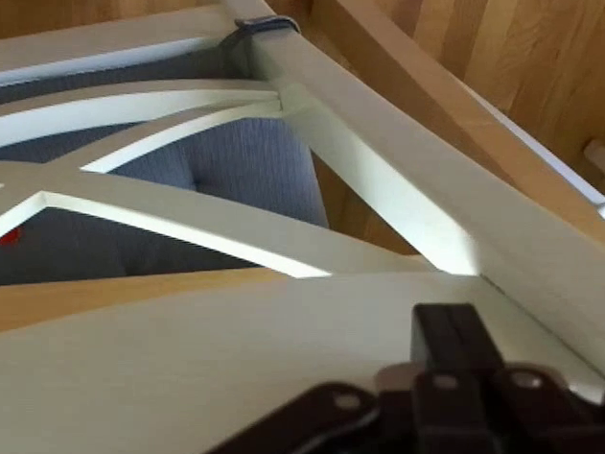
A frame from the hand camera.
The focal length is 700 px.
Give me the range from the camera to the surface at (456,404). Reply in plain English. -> 11.7 centimeters from the camera.
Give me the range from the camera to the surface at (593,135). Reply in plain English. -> 137.5 centimeters from the camera.
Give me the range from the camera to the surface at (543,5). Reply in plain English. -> 117.0 centimeters from the camera.
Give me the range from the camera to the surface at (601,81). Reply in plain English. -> 130.2 centimeters from the camera.
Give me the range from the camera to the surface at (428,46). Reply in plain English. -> 115.0 centimeters from the camera.
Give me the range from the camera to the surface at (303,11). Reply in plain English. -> 105.2 centimeters from the camera.
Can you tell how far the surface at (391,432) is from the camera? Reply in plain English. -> About 11.9 centimeters from the camera.
